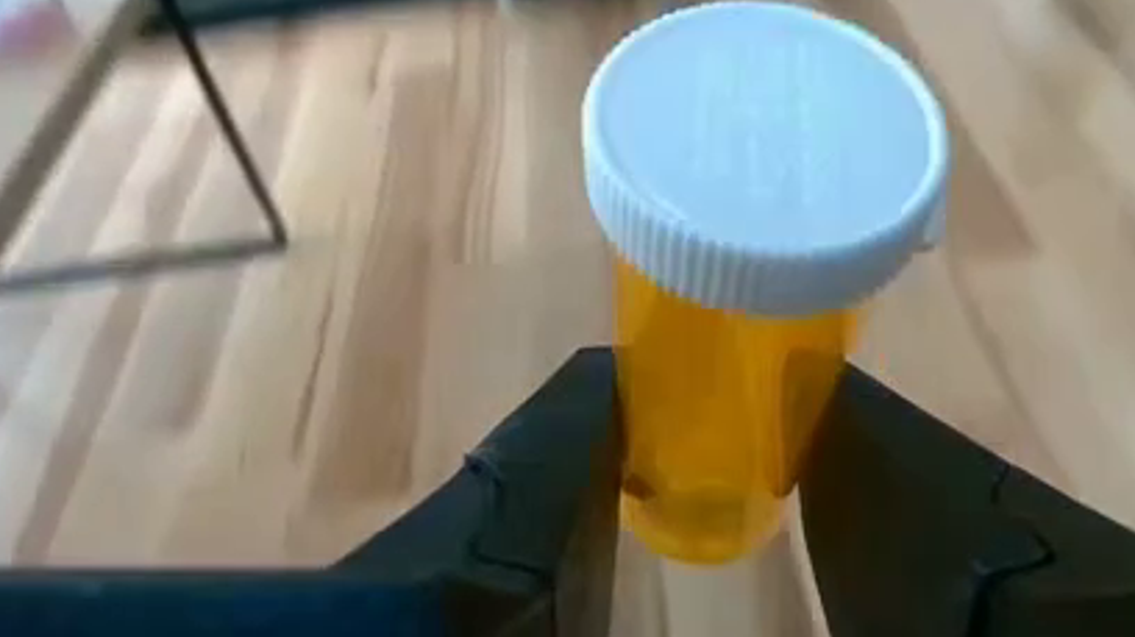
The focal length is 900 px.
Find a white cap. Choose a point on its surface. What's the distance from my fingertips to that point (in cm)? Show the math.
Where the fingertips would meet: at (723, 396), depth ≈ 11.0 cm
White cap: at (766, 137), depth ≈ 6.8 cm
Ahead = object depth − fingertip depth = 6.8 − 11.0 = -4.2 cm
Right of the fingertips ≈ -0.1 cm
Down from the fingertips ≈ -2.7 cm
Straight-line distance = √(ahead² + right² + down²) = √((-4.2)² + (-0.1)² + (-2.7)²) = 5.0 cm
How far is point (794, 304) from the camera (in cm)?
6.6
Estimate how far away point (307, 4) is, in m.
0.595
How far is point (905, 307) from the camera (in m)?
0.362
